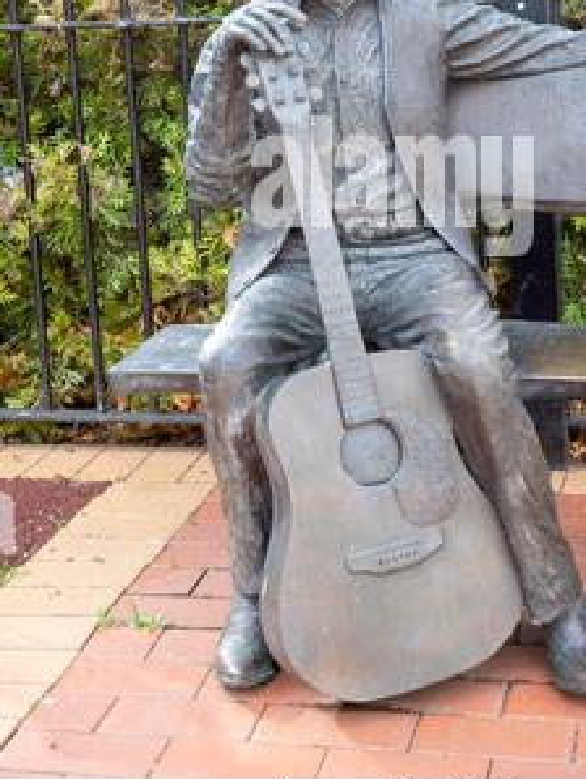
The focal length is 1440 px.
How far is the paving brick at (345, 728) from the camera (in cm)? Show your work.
Edges: (257, 723), (413, 727)
Real size ~ 32.4 cm
Size in pixels = sqrt((413 - 257)**2 + (727 - 723)**2) = 156 px
Depth = focal length * real size / size in pixels = 1440 * 32.4 / 156 = 299.1 cm
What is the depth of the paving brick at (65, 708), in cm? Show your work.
Edges: (29, 717), (108, 709)
Real size ~ 17.1 cm
Size in pixels = sqrt((108 - 29)**2 + (717 - 709)**2) = 79 px
Depth = focal length * real size / size in pixels = 1440 * 17.1 / 79 = 311.7 cm
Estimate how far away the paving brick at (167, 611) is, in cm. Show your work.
Edges: (110, 613), (225, 615)
Real size ~ 28.6 cm
Size in pixels = sqrt((225 - 110)**2 + (615 - 613)**2) = 115 px
Depth = focal length * real size / size in pixels = 1440 * 28.6 / 115 = 358.1 cm
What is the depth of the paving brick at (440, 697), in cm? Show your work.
Edges: (385, 704), (501, 704)
Real size ~ 25.0 cm
Size in pixels = 501 - 385 = 116 px
Depth = focal length * real size / size in pixels = 1440 * 25.0 / 116 = 310.3 cm
